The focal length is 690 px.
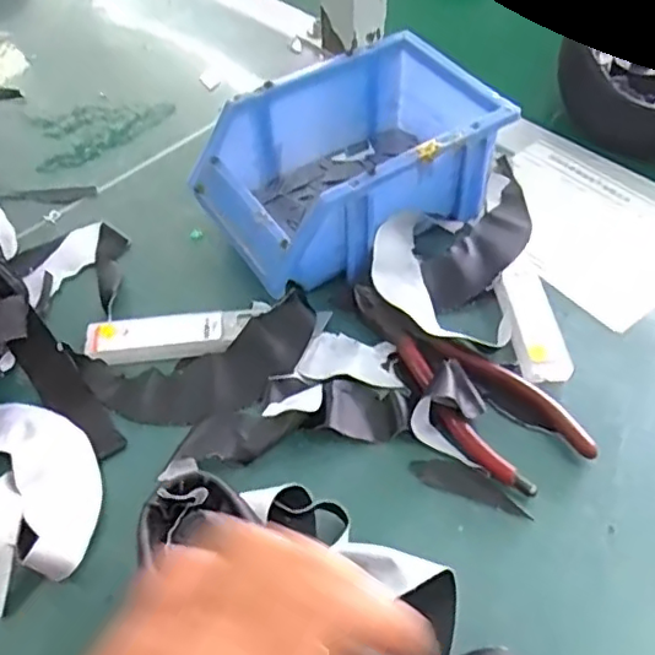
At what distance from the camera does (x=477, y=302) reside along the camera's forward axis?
416 mm

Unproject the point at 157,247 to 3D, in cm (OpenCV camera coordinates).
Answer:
(-12.3, -5.8, 49.6)

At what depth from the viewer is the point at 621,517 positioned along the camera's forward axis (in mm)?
335

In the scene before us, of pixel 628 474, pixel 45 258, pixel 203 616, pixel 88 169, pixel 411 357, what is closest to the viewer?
pixel 203 616

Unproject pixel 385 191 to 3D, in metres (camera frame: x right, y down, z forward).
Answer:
(0.034, -0.078, 0.397)

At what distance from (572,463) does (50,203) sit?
15.27 inches

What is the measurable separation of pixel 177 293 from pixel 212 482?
0.210m

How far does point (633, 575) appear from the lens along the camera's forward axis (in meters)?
0.318

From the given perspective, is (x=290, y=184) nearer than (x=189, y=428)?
No

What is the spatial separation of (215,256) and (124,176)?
0.109 m

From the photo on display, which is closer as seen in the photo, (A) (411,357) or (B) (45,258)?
(A) (411,357)

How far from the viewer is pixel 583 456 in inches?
13.88

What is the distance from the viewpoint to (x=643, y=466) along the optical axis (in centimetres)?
35.2

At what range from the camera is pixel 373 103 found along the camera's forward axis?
0.498m

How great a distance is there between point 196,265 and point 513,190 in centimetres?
22.7

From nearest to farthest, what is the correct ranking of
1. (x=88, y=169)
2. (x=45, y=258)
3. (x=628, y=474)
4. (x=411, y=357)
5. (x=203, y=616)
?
(x=203, y=616) → (x=628, y=474) → (x=411, y=357) → (x=45, y=258) → (x=88, y=169)

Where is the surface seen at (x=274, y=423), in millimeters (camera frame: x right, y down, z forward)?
(-28, 51, 362)

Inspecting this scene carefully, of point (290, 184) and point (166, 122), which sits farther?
point (166, 122)

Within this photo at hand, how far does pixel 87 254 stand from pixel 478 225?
0.263 metres

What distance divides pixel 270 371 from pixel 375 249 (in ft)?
0.327

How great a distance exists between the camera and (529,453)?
35.6 centimetres

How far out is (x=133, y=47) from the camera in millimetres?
629

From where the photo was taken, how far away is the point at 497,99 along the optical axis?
426 mm
